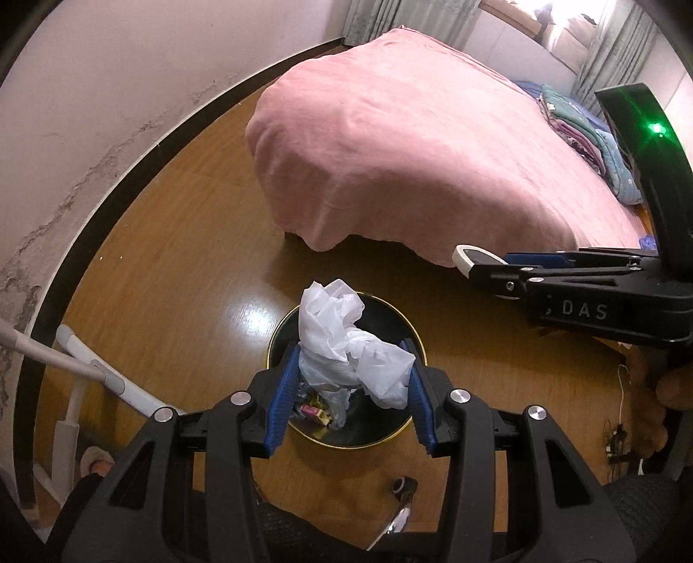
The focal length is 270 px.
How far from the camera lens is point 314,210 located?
1.463 feet

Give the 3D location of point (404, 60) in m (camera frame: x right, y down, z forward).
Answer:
(0.197, -0.760, 0.668)

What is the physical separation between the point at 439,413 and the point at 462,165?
1.270 ft

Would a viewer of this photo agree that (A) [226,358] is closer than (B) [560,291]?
No

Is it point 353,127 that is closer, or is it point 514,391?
point 353,127

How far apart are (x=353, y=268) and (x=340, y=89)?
0.467 metres

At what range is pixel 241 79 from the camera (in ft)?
3.089

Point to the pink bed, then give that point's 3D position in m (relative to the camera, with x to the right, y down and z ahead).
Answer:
(412, 143), at (0.097, -0.206, 0.353)

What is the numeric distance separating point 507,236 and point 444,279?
0.395 meters

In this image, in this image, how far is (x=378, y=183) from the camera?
36.8cm

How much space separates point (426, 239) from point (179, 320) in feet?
1.918

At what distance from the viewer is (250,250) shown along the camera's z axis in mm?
689

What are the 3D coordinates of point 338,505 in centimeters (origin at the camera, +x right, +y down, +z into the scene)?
(-1.9, 51.5, 45.5)

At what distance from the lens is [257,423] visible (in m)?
0.068

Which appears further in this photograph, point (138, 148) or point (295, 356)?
point (138, 148)

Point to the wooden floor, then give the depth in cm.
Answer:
(181, 277), 60.6 cm

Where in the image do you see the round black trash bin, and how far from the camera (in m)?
(392, 433), 0.339 m

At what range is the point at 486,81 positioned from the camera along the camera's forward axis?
970 mm

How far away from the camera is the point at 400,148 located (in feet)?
1.143

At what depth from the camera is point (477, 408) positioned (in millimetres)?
67

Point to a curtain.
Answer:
(376,16)
